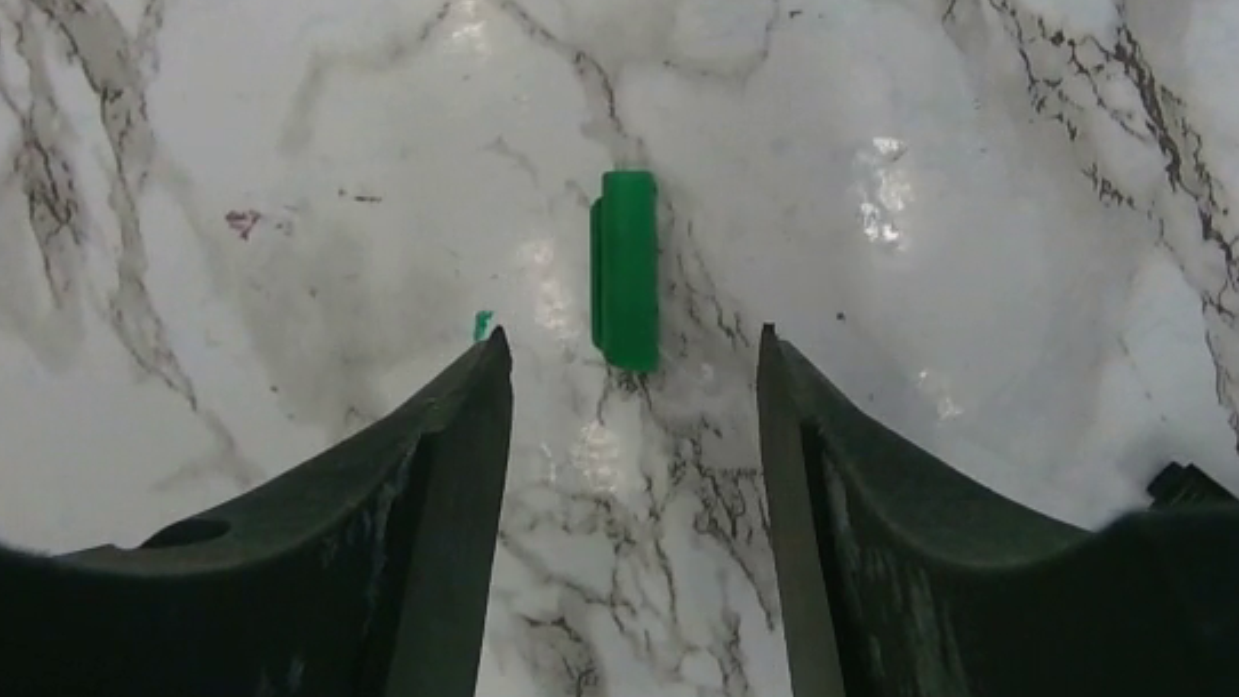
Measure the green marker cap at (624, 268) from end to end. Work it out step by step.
Real size ~ 4.1 cm
Edge pixels: (624, 170), (624, 366)
Apparent size = 366 - 170 = 196 px
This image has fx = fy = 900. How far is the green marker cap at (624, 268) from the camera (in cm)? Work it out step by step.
Depth = focal length * real size / apparent size = 900 * 4.1 / 196 = 18.8 cm
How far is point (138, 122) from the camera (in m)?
0.205
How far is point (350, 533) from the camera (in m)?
0.075
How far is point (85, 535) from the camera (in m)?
0.224
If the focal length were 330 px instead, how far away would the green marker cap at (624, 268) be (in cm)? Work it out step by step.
Depth = focal length * real size / apparent size = 330 * 4.1 / 196 = 6.9 cm
